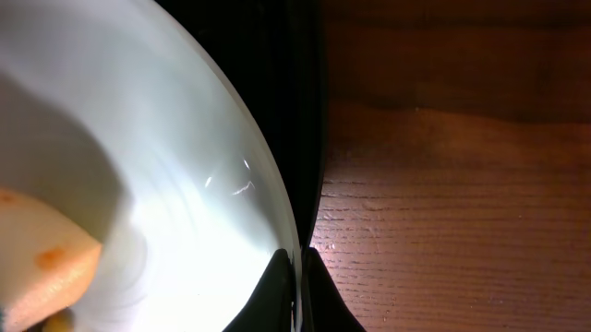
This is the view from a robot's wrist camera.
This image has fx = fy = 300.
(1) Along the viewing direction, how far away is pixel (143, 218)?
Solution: Depth: 11.8 cm.
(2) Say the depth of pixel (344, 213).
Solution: Close to 12.0 cm.
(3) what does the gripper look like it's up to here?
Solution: Gripping or reaching for a dish's rim
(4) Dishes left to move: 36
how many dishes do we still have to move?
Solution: 36 dishes
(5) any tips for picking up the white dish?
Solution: Grip it by the rim and keep it level so whatever is in it doesn't slide out.
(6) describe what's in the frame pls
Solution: A close-up of a shiny white dish with an orange and cream item in it, black gripper tips at its rim, and a dark brown wood surface to the right.
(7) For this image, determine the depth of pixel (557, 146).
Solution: It's about 10.5 cm away.
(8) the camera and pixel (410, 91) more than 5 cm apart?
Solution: Yes
